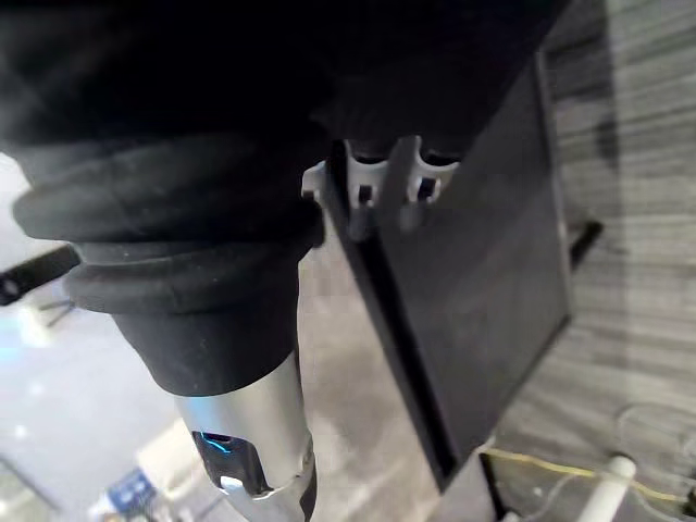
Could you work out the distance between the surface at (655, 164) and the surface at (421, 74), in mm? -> 718 millimetres.
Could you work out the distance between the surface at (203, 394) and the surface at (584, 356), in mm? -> 1010 millimetres.
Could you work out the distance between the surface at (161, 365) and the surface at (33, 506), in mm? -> 748 millimetres.
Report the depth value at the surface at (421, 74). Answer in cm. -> 6.9 centimetres.
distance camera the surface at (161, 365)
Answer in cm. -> 7.5 centimetres.
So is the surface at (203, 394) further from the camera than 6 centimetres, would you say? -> Yes.
